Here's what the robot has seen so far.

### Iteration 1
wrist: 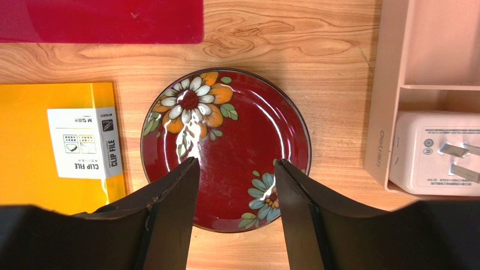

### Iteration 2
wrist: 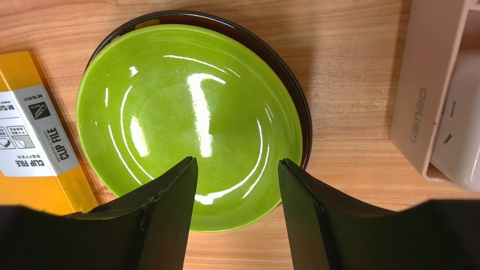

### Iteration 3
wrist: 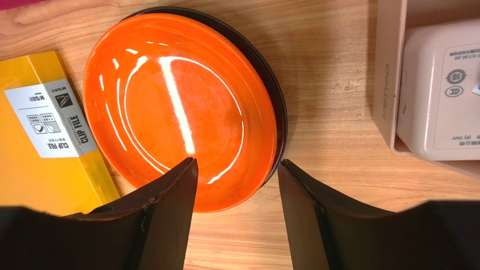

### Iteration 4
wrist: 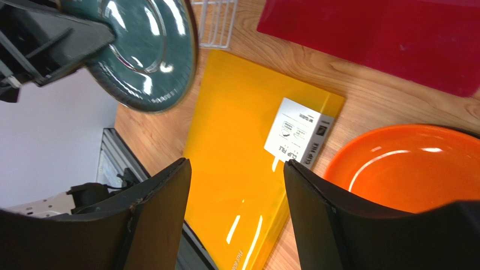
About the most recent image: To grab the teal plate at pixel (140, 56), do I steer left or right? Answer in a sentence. I'd say left.
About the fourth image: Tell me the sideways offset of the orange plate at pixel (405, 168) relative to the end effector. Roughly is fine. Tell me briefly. 15 cm to the right.
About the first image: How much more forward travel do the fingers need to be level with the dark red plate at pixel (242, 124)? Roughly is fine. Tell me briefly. 7 cm in the pointing direction.
